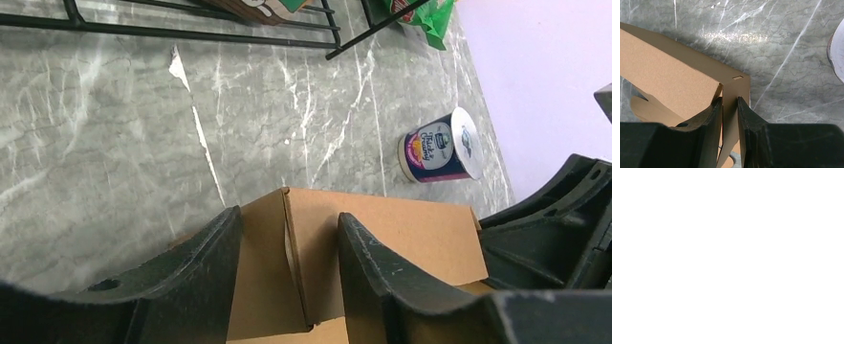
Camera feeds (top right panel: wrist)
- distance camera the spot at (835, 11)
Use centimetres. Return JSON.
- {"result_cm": 14.5}
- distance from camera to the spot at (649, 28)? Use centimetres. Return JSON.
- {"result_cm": 24.9}
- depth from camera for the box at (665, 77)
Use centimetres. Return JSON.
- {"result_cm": 14.0}
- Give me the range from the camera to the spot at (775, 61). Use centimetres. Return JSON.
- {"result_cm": 17.9}
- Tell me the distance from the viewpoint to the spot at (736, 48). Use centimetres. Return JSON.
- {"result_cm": 19.5}
